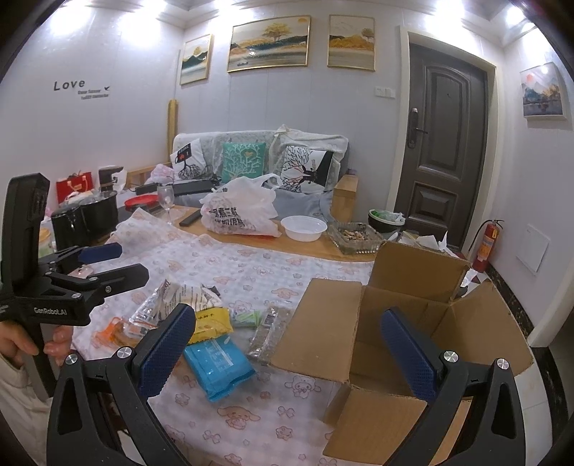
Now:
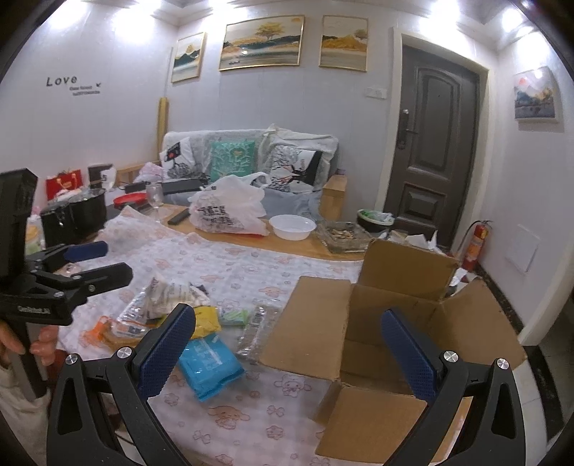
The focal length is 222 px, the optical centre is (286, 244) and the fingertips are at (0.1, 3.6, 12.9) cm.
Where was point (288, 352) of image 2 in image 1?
[299, 353]
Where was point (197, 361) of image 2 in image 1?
[209, 362]
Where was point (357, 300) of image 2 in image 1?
[368, 302]
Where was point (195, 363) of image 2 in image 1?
[206, 364]
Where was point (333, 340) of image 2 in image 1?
[343, 341]
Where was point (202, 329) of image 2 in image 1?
[214, 331]
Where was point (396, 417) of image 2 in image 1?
[400, 419]
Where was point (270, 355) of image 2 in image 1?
[281, 356]
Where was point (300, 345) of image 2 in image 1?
[311, 348]
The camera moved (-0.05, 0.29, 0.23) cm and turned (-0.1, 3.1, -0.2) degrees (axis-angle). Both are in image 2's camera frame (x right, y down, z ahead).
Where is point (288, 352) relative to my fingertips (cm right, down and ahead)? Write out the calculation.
Match in image 1: (299, 353)
Lens distortion: small
Corrected for the turn = (299, 353) rotated by (0.1, -3.1, 0.2) degrees = (287, 352)
Shift in x = 287 - 288 = -1 px, too small to triangulate
Depth by eye ≈ 18.3 cm
Right of the camera ≈ 0.3 cm
Down from the camera ≈ 9.7 cm
From the fingertips = (right, down, depth) - fingertips = (0.3, 9.7, 18.3) - (0.1, 3.6, 12.9) = (0.2, 6.1, 5.4) cm
Between the fingers? no
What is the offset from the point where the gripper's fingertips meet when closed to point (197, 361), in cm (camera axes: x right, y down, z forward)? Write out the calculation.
Match in image 1: (209, 362)
Lens distortion: too large to triangulate
Depth by eye ≈ 22.8 cm
Right of the camera ≈ -10.8 cm
Down from the camera ≈ 14.3 cm
From the fingertips = (right, down, depth) - fingertips = (-10.8, 14.3, 22.8) - (0.1, 3.6, 12.9) = (-10.9, 10.7, 9.9) cm
Between the fingers? no
